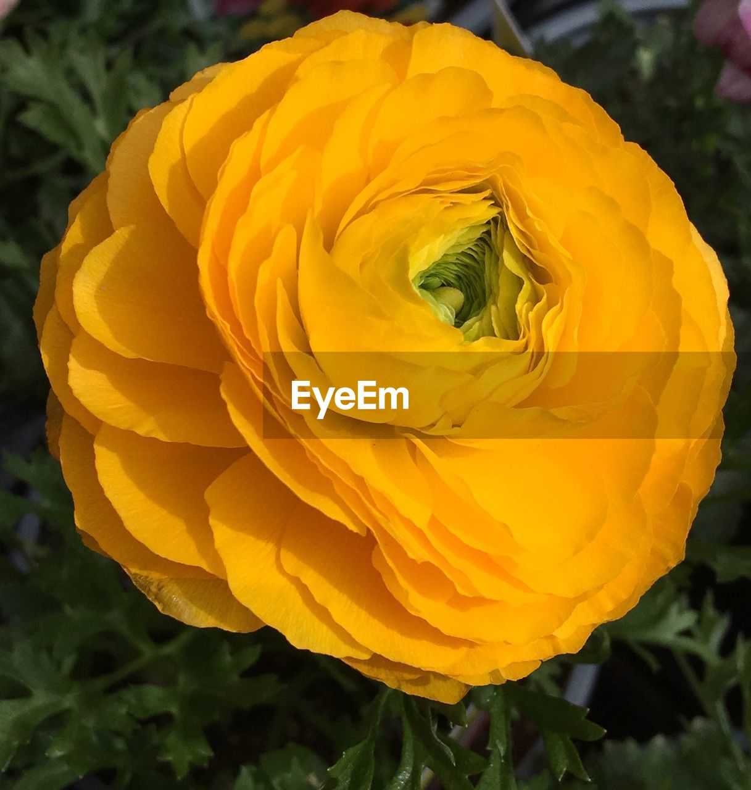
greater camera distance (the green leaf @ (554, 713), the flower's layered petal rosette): the green leaf
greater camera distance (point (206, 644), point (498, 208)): point (206, 644)
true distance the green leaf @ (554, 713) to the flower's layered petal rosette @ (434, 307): 3 in
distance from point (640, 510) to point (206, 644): 4 in
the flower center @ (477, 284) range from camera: 7 in
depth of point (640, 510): 6 in
